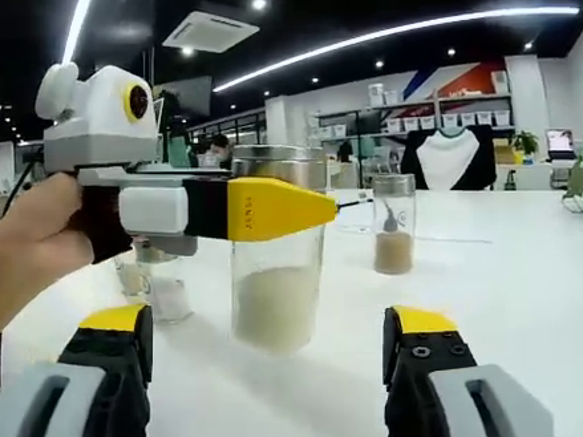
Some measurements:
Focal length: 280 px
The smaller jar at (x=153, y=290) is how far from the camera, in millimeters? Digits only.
234
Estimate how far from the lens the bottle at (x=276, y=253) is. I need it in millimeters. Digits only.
144
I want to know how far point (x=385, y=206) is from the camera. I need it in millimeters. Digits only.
325
